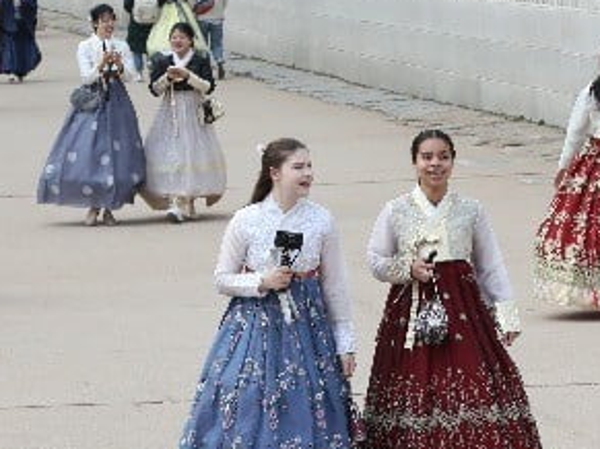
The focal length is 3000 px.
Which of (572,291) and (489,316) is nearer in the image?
(489,316)

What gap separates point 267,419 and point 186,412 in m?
3.29

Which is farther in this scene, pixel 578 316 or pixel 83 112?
pixel 83 112

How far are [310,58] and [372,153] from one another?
10.9 m

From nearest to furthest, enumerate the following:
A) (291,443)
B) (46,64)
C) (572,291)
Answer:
1. (291,443)
2. (572,291)
3. (46,64)

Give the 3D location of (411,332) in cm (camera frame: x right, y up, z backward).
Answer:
(38, -37, -1015)

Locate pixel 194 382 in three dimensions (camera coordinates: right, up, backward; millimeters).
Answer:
(-495, -743, -14181)

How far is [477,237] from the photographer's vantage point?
10415 mm

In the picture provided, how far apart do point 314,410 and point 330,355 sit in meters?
0.24

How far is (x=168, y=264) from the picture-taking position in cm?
1936

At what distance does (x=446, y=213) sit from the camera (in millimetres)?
10335

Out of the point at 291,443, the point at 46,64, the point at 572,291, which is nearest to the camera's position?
the point at 291,443

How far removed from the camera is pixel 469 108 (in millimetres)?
30596

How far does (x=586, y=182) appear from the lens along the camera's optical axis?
15991 mm

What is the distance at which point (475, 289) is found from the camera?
10302 millimetres

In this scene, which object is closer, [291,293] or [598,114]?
[291,293]

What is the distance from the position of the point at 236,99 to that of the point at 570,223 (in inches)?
697

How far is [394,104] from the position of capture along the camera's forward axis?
105 ft

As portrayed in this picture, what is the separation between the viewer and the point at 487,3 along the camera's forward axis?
30.1 meters

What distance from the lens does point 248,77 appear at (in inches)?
1465

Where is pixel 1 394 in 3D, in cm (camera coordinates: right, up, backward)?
(-139, -79, -1405)

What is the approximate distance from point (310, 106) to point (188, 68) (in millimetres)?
10318

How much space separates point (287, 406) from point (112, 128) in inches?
490
